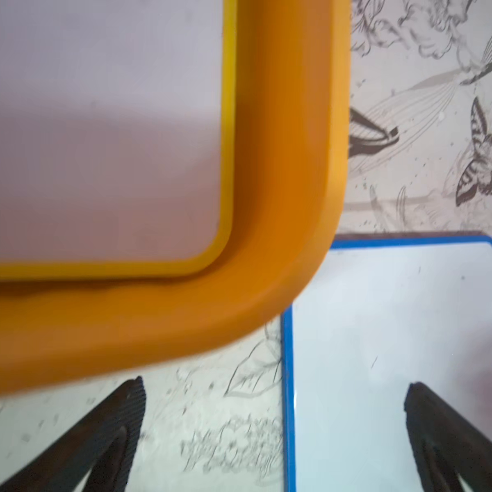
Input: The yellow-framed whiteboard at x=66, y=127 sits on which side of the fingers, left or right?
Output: left
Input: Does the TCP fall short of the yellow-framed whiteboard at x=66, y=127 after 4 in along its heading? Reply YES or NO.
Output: NO
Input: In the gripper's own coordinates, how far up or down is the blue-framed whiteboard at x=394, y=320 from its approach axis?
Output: 1.9 in down
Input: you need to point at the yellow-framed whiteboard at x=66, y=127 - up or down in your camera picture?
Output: up
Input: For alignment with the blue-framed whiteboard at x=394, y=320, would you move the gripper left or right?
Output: right
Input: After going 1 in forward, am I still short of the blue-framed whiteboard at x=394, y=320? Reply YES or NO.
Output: YES
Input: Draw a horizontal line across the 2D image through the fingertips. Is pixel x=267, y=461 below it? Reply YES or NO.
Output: YES
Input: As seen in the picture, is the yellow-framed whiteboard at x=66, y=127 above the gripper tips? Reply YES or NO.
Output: YES
